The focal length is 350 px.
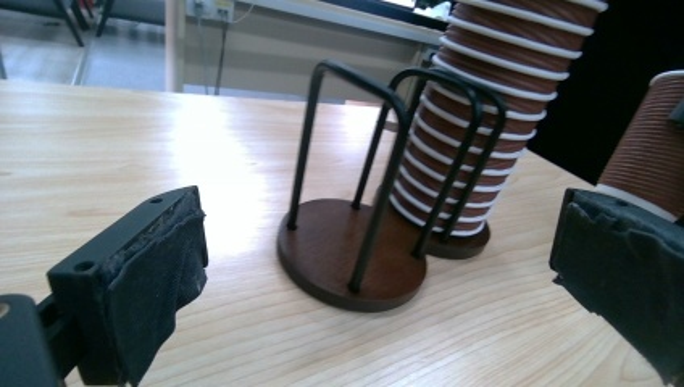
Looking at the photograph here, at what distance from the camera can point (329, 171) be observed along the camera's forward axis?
0.36 metres

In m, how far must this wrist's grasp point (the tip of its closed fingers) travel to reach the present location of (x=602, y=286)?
0.06

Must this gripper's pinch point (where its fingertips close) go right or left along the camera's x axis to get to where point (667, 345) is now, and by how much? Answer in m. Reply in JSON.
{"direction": "right", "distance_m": 0.050}

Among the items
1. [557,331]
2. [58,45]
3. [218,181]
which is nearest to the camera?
[557,331]

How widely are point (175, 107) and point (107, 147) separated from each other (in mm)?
122

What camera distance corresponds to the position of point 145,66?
2.46 m

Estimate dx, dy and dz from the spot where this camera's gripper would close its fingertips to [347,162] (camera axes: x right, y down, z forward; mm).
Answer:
(-4, -37, 277)

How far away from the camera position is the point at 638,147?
294 mm

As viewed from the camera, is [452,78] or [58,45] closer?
[452,78]

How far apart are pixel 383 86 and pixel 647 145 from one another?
270 mm

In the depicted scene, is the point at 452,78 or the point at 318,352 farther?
the point at 452,78

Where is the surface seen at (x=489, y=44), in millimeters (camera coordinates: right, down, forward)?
(90, -91, 212)

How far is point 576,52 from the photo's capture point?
21.5 cm

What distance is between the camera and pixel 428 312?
0.23 metres

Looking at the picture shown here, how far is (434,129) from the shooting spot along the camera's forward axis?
25.1 cm

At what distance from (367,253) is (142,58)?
3006 mm

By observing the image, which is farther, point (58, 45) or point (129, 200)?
point (58, 45)

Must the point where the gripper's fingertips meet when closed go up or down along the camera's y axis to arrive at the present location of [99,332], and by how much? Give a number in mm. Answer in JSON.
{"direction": "down", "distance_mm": 21}

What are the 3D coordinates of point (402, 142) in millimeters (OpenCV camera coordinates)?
(27, -23, 158)

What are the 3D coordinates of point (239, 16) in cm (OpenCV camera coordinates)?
(-40.2, -69.4, 136.8)

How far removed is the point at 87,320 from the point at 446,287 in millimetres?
229

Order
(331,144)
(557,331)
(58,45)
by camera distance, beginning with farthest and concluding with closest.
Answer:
(58,45) > (331,144) > (557,331)

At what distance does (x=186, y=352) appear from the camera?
0.17 m

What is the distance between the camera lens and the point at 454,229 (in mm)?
275

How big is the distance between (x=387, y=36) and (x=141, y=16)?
8.227 feet

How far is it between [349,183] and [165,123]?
202mm

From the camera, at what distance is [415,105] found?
0.867 feet
